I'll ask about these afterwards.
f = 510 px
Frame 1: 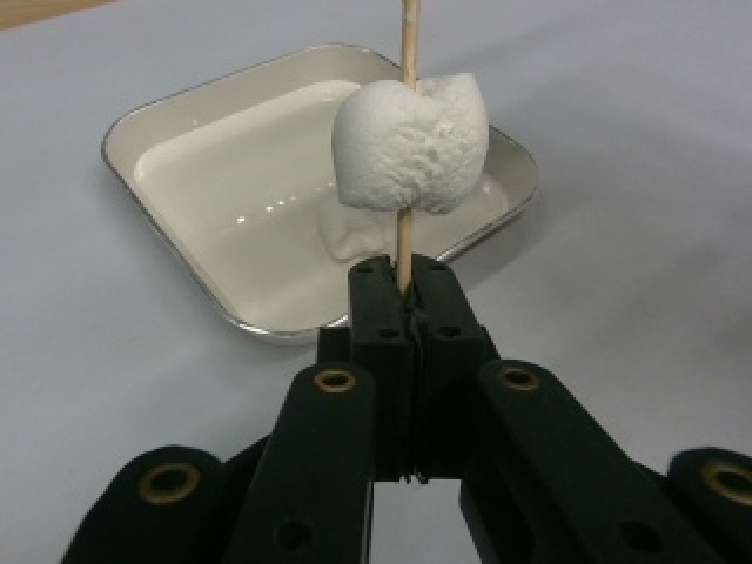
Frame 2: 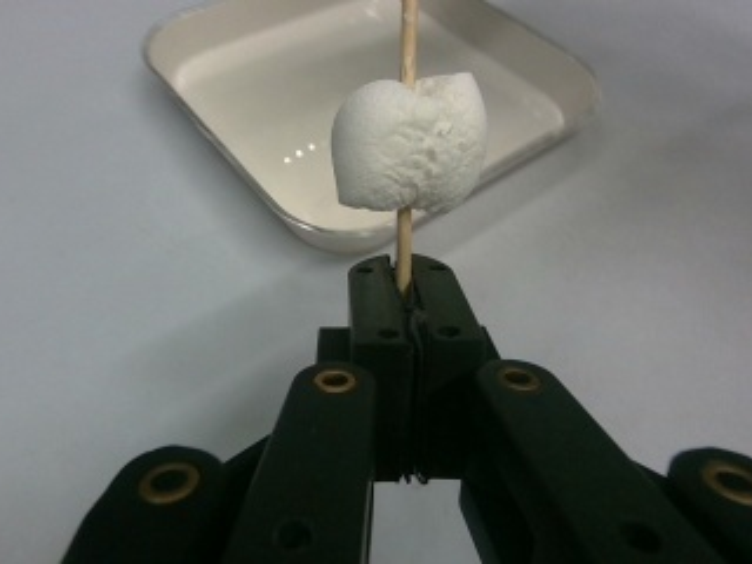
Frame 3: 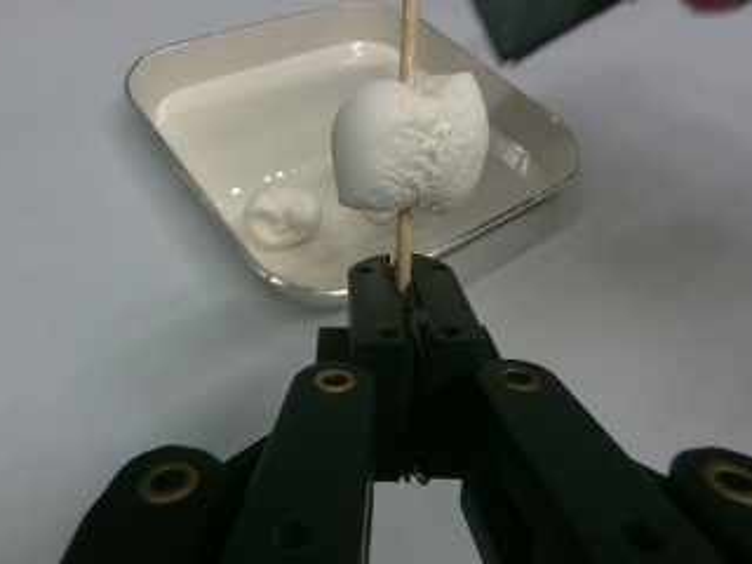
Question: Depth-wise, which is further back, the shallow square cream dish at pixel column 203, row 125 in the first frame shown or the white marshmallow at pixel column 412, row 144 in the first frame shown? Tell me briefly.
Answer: The shallow square cream dish.

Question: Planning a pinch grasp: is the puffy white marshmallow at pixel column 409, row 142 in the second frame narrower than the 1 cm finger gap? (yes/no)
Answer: No.

